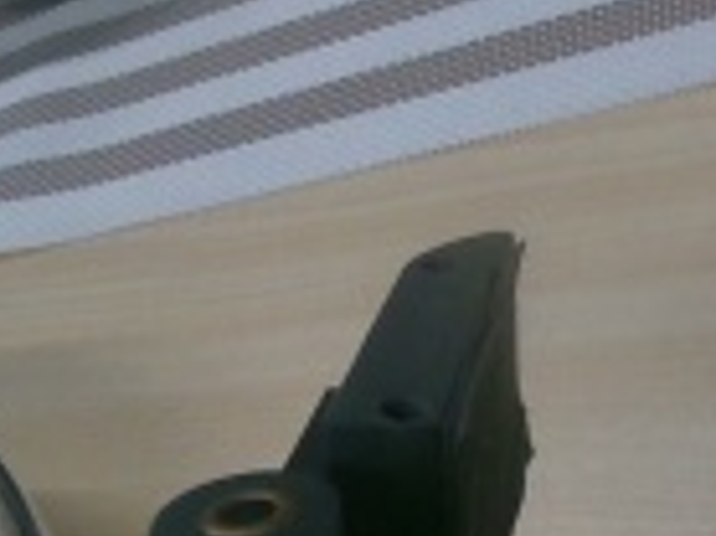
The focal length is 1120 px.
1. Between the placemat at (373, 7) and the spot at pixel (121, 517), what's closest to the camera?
The closer one is the spot at pixel (121, 517).
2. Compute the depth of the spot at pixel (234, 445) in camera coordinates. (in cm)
It's roughly 20.8 centimetres from the lens.
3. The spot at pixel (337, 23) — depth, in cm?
Approximately 25.4 centimetres.
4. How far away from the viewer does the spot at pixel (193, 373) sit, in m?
Roughly 0.223 metres from the viewpoint.
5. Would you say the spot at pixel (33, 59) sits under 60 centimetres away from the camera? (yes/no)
Yes.
